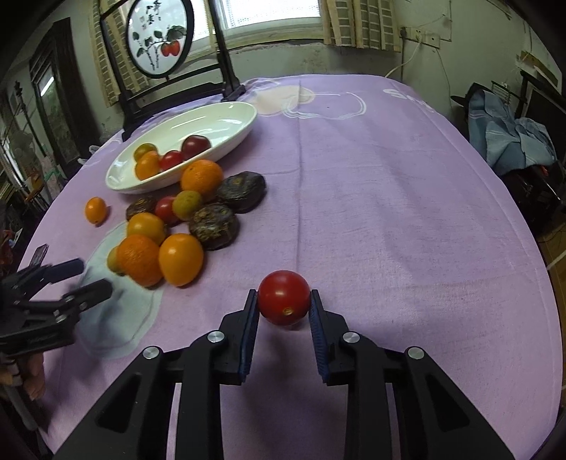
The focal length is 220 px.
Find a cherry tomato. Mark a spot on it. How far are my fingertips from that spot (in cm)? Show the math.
Where the fingertips would meet: at (285, 301), depth ≈ 12.9 cm
Cherry tomato: at (283, 295), depth ≈ 10.2 cm
Ahead = object depth − fingertip depth = 10.2 − 12.9 = -2.7 cm
Right of the fingertips ≈ -0.1 cm
Down from the fingertips ≈ -1.0 cm
Distance = √(ahead² + right² + down²) = √((-2.7)² + (-0.1)² + (-1.0)²) = 2.9 cm
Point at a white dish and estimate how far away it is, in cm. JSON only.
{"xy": [226, 117], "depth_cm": 32.8}
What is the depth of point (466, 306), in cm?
10.7
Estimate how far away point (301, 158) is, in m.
0.23
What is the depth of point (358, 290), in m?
0.13
